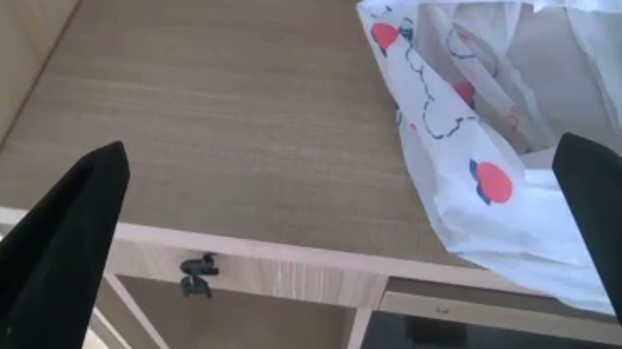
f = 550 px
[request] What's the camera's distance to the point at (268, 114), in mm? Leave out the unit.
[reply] 455
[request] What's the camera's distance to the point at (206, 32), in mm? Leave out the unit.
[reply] 507
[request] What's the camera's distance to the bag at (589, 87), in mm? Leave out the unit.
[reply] 477
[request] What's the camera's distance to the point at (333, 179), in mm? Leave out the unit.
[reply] 421
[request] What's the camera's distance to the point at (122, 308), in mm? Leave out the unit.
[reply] 705
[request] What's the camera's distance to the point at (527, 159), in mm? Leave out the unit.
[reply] 323
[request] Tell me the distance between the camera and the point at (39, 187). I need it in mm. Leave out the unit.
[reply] 407
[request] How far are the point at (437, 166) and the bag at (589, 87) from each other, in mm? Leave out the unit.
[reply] 211
